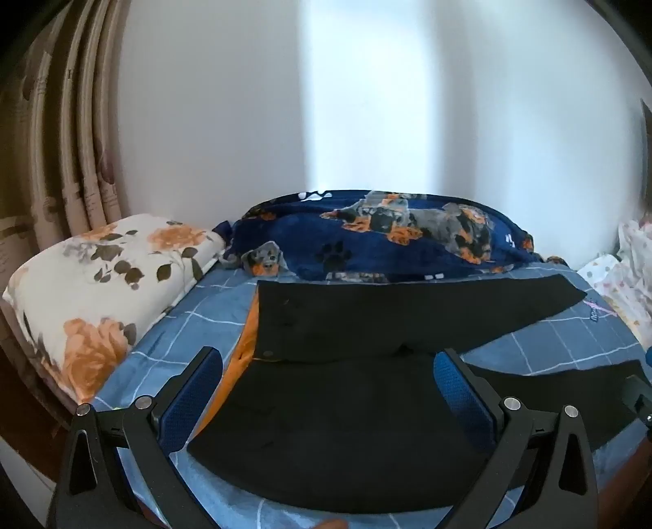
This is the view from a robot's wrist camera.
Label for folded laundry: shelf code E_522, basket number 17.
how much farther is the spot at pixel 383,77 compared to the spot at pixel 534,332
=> About 14.3 centimetres.
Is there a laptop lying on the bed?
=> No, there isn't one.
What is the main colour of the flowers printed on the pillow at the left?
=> The flowers on the pillow are mainly orange.
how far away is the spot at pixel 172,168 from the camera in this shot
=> About 64.6 centimetres.
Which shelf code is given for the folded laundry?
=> The shelf code for the folded laundry is E_522.
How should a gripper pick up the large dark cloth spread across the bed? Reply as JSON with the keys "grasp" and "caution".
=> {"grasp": "pinch a loose edge or fold of the dark cloth", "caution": "lift slowly so the fabric underneath is not pulled up with it"}
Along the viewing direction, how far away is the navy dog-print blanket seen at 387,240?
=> About 52.3 centimetres.
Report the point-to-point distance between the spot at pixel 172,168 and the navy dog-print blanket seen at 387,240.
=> About 69.5 centimetres.
